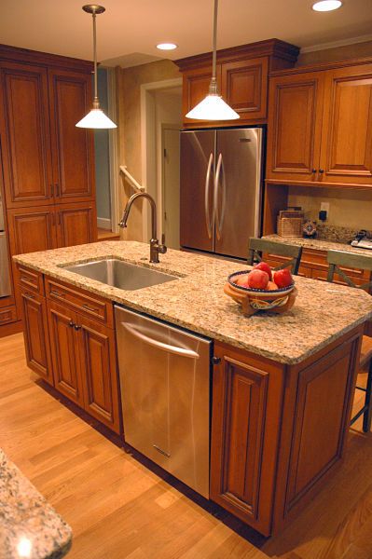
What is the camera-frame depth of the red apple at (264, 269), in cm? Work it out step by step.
Opposite edges: (255, 265), (272, 280)
Physical span across the line of sight ≈ 9.5 cm
Span in pixels = √((272 − 255)² + (280 − 265)²) = 23 px
Focal length ≈ 450 px
Depth = focal length × physical span / span in pixels = 450 × 9.5 / 23 = 185.9 cm
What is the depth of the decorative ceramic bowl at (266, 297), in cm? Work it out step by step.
Opposite edges: (224, 287), (294, 303)
Physical span across the line of sight ≈ 28.6 cm
Span in pixels = √((294 − 224)² + (303 − 287)²) = 72 px
Depth = focal length × physical span / span in pixels = 450 × 28.6 / 72 = 178.8 cm
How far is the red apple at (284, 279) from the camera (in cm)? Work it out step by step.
Opposite edges: (272, 278), (292, 278)
Physical span across the line of sight ≈ 7.9 cm
Span in pixels = 292 − 272 = 20 px
Depth = focal length × physical span / span in pixels = 450 × 7.9 / 20 = 177.8 cm
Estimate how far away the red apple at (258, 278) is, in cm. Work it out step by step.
Opposite edges: (247, 279), (269, 279)
Physical span across the line of sight ≈ 8.5 cm
Span in pixels = 269 − 247 = 22 px
Depth = focal length × physical span / span in pixels = 450 × 8.5 / 22 = 173.9 cm
